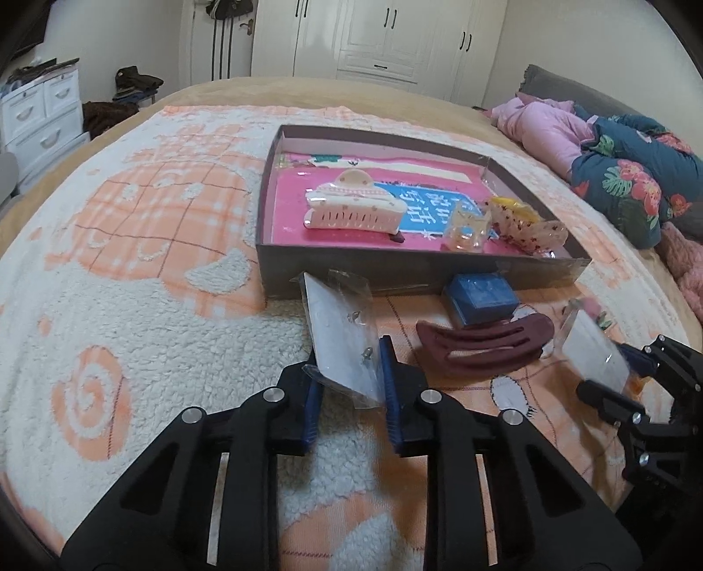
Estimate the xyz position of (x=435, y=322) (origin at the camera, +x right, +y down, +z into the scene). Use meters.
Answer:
(0.051, 0.025, 0.155)

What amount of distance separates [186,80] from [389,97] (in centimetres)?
275.2

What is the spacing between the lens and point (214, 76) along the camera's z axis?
2.06m

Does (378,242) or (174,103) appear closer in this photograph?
(378,242)

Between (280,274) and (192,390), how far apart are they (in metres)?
0.07

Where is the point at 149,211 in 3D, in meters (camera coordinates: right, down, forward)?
(-0.175, -0.059, 0.182)

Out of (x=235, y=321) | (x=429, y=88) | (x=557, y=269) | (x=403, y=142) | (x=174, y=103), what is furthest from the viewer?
(x=429, y=88)

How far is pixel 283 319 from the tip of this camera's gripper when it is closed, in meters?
0.04

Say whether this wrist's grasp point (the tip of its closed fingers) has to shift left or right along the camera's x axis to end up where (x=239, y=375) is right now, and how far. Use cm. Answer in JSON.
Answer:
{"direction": "left", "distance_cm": 5.0}

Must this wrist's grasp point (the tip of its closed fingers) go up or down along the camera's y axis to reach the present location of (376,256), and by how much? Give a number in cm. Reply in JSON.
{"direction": "up", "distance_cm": 4.6}

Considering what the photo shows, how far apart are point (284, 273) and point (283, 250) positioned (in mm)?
15

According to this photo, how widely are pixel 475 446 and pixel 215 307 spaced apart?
13.6cm

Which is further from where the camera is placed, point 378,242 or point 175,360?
point 378,242

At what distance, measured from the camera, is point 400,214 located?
19.1 cm

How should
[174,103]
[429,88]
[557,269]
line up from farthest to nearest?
[429,88]
[174,103]
[557,269]

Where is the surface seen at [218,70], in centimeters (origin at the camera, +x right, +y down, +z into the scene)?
(-144.6, -227.3, 202.0)

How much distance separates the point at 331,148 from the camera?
29.9 centimetres

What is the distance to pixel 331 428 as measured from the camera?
10.2 centimetres

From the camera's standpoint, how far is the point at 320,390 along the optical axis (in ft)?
0.29

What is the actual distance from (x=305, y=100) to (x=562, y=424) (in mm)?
752

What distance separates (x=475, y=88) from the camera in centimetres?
208.5

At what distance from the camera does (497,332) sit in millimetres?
138

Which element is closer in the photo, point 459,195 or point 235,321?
point 235,321

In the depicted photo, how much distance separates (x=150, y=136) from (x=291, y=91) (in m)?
0.54

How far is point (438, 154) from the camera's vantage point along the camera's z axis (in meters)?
0.33

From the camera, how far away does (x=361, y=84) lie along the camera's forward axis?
1.17 meters

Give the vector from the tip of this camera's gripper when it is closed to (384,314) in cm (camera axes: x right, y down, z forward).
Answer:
(1.9, -1.5, 2.3)
